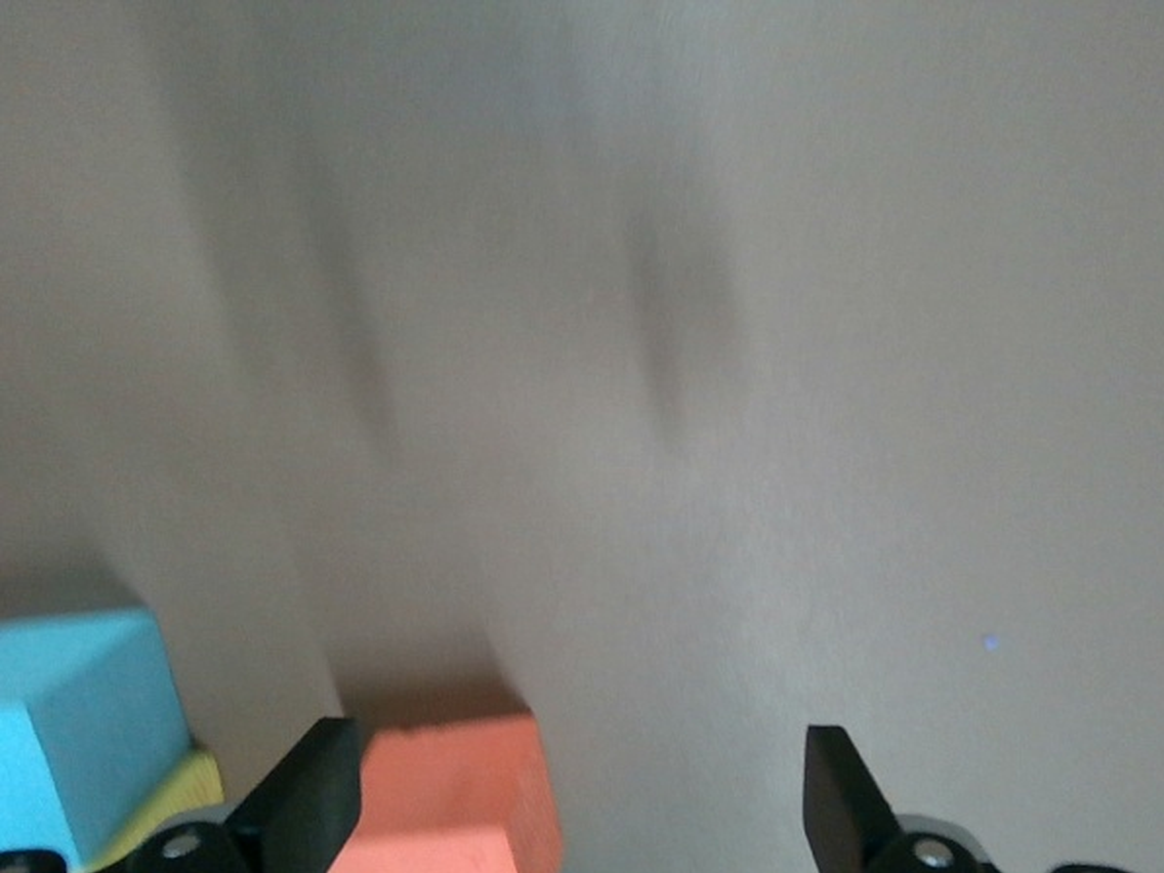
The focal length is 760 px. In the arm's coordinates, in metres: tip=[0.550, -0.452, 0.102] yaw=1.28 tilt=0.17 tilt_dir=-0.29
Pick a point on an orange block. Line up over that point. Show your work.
Orange block: pixel (454, 850)
Where the gripper would land: (601, 574)
Error right in the picture: about -0.045 m
Error up in the picture: about -0.068 m
Picture right, in the arm's axes = (cos(yaw), sin(yaw)) = (cos(1.28), sin(1.28)) = (0.287, 0.958)
Picture up, in the arm's axes = (-sin(yaw), cos(yaw)) = (-0.958, 0.287)
Move = error right * picture right + error up * picture up = -0.045 * (0.287, 0.958) + (-0.068) * (-0.958, 0.287) = (0.052, -0.063) m
Target = tip + move = (0.550, -0.452) + (0.052, -0.063) = (0.602, -0.515) m
Distance to move = sqrt(0.052^2 + (-0.063)^2) = 0.082 m
Already lined up (within 0.02 m)? 0.082 >= 0.02, so no
